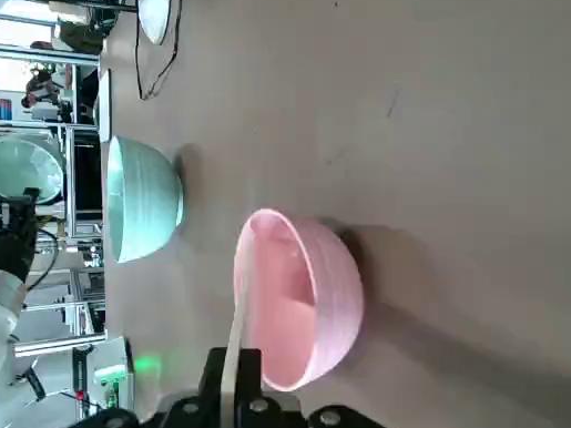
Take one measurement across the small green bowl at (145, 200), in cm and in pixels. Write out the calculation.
True span ≈ 16.5 cm
Edge pixels: (144, 144), (144, 255)
Apparent span = 255 - 144 = 111 px
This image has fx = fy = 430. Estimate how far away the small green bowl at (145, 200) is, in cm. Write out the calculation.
Distance from the camera = focal length × true span / apparent span = 430 × 16.5 / 111 = 63.9 cm
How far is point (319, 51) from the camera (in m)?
0.324
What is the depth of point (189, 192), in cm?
64.6
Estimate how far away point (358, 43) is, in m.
0.284
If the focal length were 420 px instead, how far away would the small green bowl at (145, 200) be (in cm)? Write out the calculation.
Distance from the camera = focal length × true span / apparent span = 420 × 16.5 / 111 = 62.4 cm
